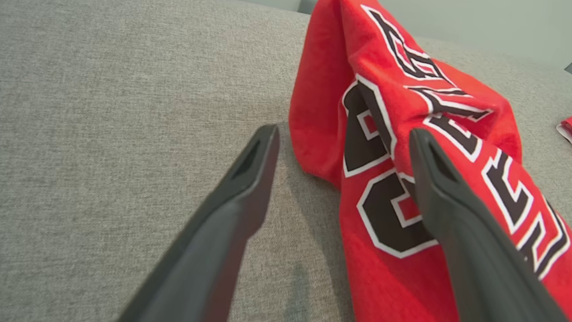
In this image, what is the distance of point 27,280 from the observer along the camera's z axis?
14.6 cm

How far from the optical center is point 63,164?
173 mm

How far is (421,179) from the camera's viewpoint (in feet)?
0.29

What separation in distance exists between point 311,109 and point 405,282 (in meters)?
0.10

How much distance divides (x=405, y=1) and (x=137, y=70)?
1.898 feet

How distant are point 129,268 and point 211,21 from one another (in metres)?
0.19

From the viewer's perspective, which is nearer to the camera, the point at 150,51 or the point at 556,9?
the point at 150,51

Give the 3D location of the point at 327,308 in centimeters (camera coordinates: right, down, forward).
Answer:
(2.1, 7.3, 17.0)

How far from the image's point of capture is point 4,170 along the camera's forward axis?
164mm

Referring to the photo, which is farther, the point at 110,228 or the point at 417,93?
the point at 110,228

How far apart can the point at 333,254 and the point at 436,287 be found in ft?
0.21

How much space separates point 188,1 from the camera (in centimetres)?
27.1

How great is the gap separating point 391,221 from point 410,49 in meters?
0.08

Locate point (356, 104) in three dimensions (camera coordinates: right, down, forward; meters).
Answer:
(0.033, -0.026, 0.149)

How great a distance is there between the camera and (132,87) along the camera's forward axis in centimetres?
20.7

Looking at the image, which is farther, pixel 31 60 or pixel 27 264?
pixel 31 60

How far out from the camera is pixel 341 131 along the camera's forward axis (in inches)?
6.46

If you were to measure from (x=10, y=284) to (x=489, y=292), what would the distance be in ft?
0.56

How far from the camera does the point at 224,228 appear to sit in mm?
78

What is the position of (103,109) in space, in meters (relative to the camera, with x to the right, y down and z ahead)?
(-0.102, -0.030, 0.194)

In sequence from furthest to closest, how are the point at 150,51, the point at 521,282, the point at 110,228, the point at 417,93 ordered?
the point at 150,51, the point at 110,228, the point at 417,93, the point at 521,282

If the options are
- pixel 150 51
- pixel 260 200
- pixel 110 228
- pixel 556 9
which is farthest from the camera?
pixel 556 9

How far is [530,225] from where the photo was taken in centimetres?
12.6
